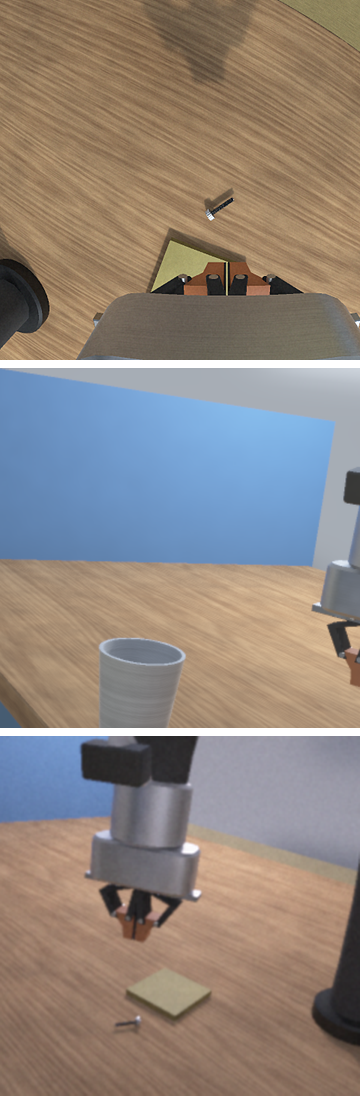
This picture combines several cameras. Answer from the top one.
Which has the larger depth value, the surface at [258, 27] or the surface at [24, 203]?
The surface at [24, 203]

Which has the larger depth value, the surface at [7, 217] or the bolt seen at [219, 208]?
The surface at [7, 217]

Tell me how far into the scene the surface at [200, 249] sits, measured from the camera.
About 10.2 in

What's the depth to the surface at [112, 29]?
About 9.5 in

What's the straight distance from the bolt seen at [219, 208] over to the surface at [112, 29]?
About 7.3 in

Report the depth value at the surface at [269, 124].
About 9.3 in

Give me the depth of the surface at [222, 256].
About 10.3 in

